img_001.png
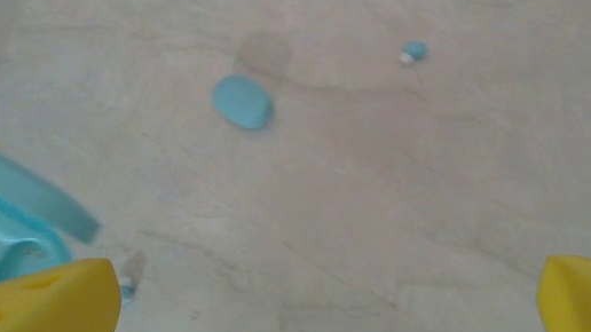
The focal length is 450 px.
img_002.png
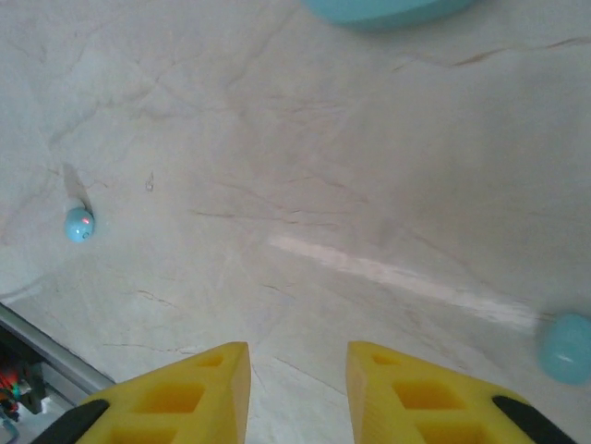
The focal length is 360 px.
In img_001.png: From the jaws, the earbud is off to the right as seen in the photo.
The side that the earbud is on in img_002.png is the left.
